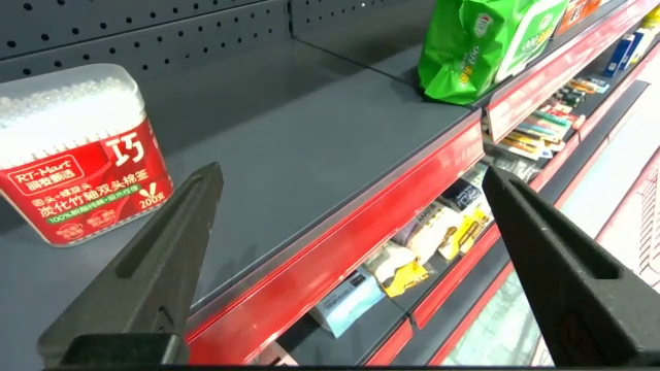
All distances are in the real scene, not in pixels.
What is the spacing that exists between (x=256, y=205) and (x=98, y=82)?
0.125 metres

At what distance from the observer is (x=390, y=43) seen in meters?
0.468

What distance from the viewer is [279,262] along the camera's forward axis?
0.698 ft

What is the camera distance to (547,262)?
90mm

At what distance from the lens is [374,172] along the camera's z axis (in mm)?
265

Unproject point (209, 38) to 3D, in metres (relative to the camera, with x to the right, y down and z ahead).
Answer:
(-0.149, -0.195, 0.427)

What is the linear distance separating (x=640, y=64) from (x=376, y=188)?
168.0cm

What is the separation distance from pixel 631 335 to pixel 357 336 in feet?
1.864

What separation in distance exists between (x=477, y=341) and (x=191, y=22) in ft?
3.747

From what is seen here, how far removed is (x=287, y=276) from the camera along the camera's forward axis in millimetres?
216

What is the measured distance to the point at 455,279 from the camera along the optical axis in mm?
694

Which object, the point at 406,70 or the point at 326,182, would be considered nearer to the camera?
the point at 326,182

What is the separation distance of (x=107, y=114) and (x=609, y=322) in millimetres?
235

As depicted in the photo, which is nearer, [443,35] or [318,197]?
[318,197]

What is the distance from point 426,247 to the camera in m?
0.668

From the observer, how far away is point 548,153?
913 millimetres

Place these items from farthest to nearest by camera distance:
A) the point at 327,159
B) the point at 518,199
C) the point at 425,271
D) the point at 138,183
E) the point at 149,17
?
1. the point at 425,271
2. the point at 149,17
3. the point at 327,159
4. the point at 138,183
5. the point at 518,199

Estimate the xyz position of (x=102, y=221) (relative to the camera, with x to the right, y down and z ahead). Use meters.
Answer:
(-0.148, 0.019, 0.222)

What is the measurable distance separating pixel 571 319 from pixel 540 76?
39.9 centimetres

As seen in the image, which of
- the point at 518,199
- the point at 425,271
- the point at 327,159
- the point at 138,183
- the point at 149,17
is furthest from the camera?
the point at 425,271

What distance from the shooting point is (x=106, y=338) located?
6.4 centimetres

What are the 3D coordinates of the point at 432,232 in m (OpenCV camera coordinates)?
(0.207, 0.080, 0.669)

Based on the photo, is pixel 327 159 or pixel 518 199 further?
pixel 327 159
